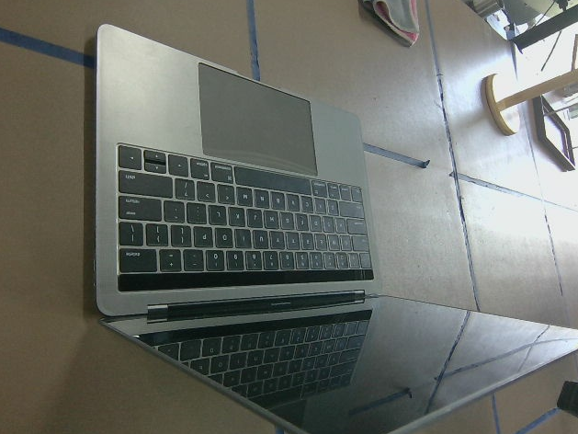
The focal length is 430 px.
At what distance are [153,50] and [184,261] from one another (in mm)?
170

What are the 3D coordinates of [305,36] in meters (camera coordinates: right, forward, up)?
(0.019, 0.493, 0.208)

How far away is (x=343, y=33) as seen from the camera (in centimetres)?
54.9

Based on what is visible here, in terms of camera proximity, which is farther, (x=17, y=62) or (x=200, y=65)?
(x=200, y=65)

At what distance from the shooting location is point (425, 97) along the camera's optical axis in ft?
2.194

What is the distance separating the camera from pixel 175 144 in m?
0.336

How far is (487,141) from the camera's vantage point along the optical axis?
805 millimetres

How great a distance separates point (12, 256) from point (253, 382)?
0.178 metres

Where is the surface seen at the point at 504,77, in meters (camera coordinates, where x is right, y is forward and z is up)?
(0.467, 0.921, 0.301)

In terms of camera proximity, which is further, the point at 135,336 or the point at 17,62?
the point at 17,62

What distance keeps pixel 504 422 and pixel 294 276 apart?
44.8cm

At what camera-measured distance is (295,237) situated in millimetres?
400

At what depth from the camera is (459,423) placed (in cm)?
53.3

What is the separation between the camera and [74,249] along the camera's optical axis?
0.909ft

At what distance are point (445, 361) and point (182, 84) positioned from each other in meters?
0.283

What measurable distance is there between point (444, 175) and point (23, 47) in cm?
55.8

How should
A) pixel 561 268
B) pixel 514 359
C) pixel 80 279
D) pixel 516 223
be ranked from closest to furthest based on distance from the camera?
pixel 514 359
pixel 80 279
pixel 516 223
pixel 561 268

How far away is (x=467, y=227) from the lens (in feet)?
2.193

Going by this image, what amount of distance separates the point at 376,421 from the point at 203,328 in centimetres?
15.5

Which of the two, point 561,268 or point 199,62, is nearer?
point 199,62

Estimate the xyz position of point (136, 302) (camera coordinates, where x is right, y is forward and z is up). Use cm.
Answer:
(-10.3, 28.8, -5.7)

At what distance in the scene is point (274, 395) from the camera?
152 millimetres

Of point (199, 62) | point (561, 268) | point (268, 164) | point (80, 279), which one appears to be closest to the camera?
point (80, 279)
